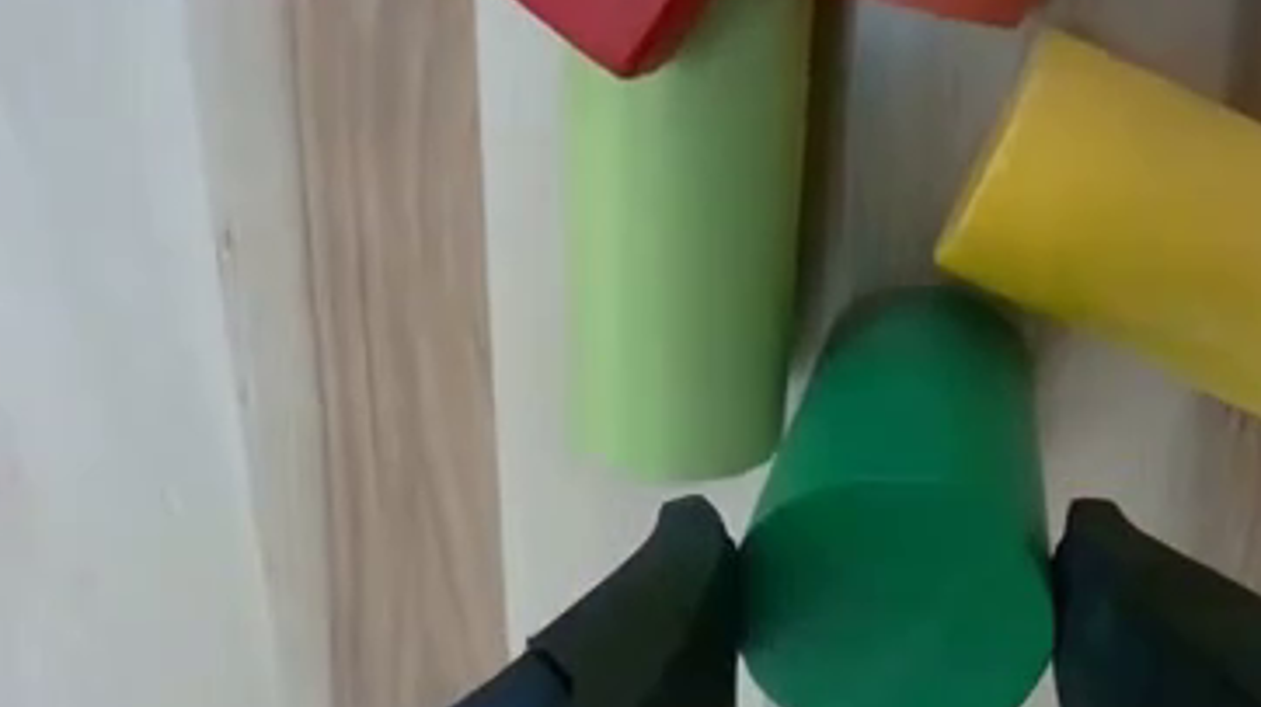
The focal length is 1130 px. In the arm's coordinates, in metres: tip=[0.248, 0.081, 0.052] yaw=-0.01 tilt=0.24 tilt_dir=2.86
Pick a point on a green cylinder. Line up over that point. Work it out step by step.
Green cylinder: pixel (900, 565)
Going straight down, the gripper lands at: (888, 562)
Gap right in the picture ≈ 0.002 m
Gap up in the picture ≈ 0.004 m
Picture right, in the arm's axes = (cos(yaw), sin(yaw)) = (cos(-0.01), sin(-0.01)) = (1.000, -0.010)
Picture up, in the arm's axes = (-sin(yaw), cos(yaw)) = (0.010, 1.000)
Move = gap right × picture right + gap up × picture up = 0.002 × (1.000, -0.010) + 0.004 × (0.010, 1.000) = (0.002, 0.004) m
Target = tip + move = (0.248, 0.081) + (0.002, 0.004) = (0.250, 0.085) m
Distance to move = √(0.002² + 0.004²) = 0.004 m
Lined up already (within 0.02 m)? 0.004 < 0.02, so yes
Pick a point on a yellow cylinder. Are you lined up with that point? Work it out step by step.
Yellow cylinder: pixel (1245, 252)
Going straight down, the gripper lands at: (888, 562)
Gap right in the picture ≈ 0.033 m
Gap up in the picture ≈ 0.027 m
Picture right, in the arm's axes = (cos(yaw), sin(yaw)) = (cos(-0.01), sin(-0.01)) = (1.000, -0.010)
Picture up, in the arm's axes = (-sin(yaw), cos(yaw)) = (0.010, 1.000)
Move = gap right × picture right + gap up × picture up = 0.033 × (1.000, -0.010) + 0.027 × (0.010, 1.000) = (0.033, 0.027) m
Target = tip + move = (0.248, 0.081) + (0.033, 0.027) = (0.281, 0.108) m
Distance to move = √(0.033² + 0.027²) = 0.043 m
Lined up (within 0.02 m)? 0.043 ≥ 0.02, so no
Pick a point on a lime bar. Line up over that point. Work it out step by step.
Lime bar: pixel (681, 217)
Going straight down, the gripper lands at: (888, 562)
Gap right in the picture ≈ -0.027 m
Gap up in the picture ≈ 0.030 m
Picture right, in the arm's axes = (cos(yaw), sin(yaw)) = (cos(-0.01), sin(-0.01)) = (1.000, -0.010)
Picture up, in the arm's axes = (-sin(yaw), cos(yaw)) = (0.010, 1.000)
Move = gap right × picture right + gap up × picture up = -0.027 × (1.000, -0.010) + 0.030 × (0.010, 1.000) = (-0.027, 0.030) m
Target = tip + move = (0.248, 0.081) + (-0.027, 0.030) = (0.221, 0.111) m
Distance to move = √((-0.027)² + 0.030²) = 0.040 m
Lined up already (within 0.02 m)? 0.040 ≥ 0.02, so no
